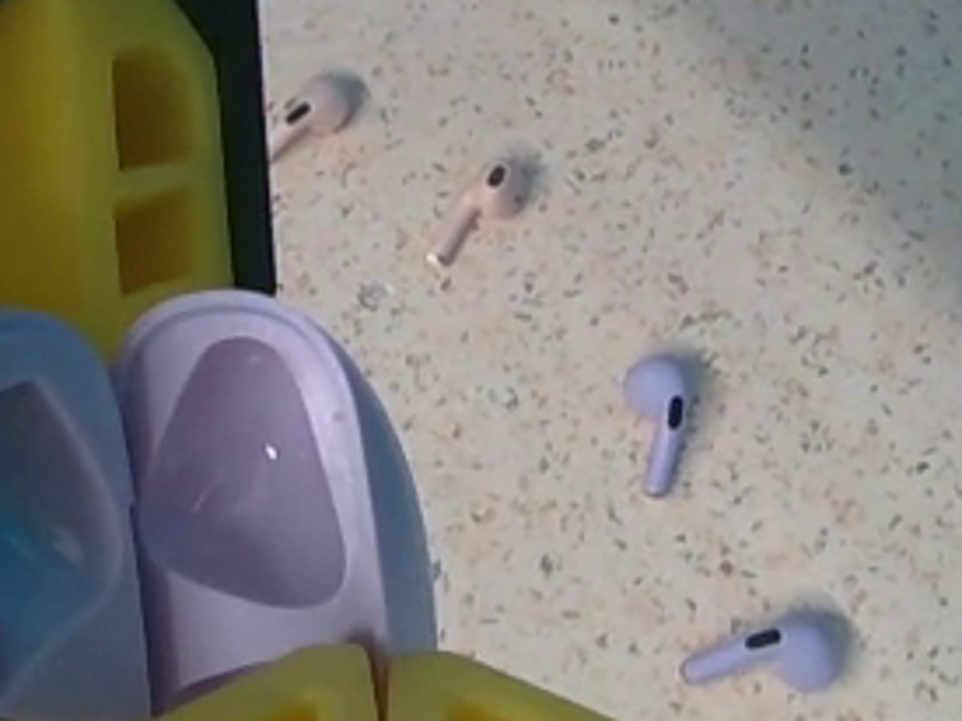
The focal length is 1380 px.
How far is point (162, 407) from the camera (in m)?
0.097
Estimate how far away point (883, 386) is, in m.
0.322
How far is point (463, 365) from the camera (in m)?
0.344
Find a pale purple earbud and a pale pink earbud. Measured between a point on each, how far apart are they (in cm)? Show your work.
Pale purple earbud: pixel (659, 393), depth ≈ 31.8 cm
Pale pink earbud: pixel (494, 197), depth ≈ 35.1 cm
Offset in the image plane ≈ 5.8 cm
Depth offset = 35.1 - 31.8 = 3.3 cm
Total distance = √(offset in the image plane² + depth offset²) = √(5.8² + 3.3²) = 6.7 cm
